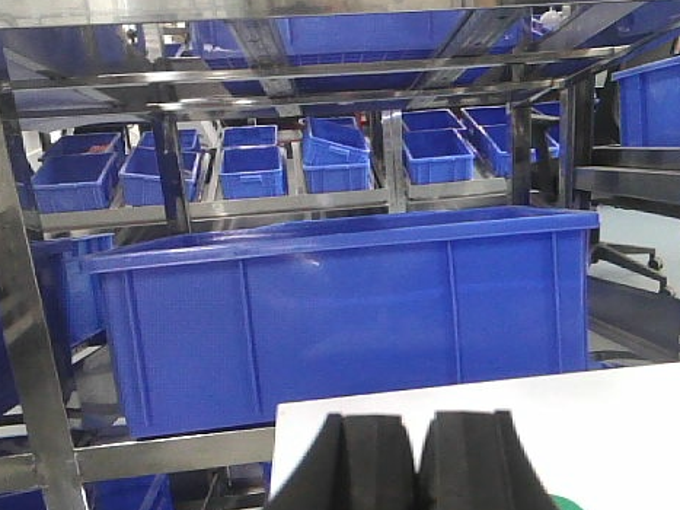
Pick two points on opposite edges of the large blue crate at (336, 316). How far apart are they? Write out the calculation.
Actual span ≈ 44.0 cm
Opposite edges: (110, 344), (586, 286)
Span in pixels = sqrt((586 - 110)^2 + (344 - 286)^2) = 480 px
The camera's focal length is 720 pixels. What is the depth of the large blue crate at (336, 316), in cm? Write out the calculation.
Depth = focal length * actual span / span in pixels = 720 * 44.0 / 480 = 66.0 cm
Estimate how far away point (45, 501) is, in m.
0.678
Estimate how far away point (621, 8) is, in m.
0.738
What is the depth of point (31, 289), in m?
0.619
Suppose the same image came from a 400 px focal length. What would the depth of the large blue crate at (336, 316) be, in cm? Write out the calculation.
Depth = focal length * actual span / span in pixels = 400 * 44.0 / 480 = 36.7 cm
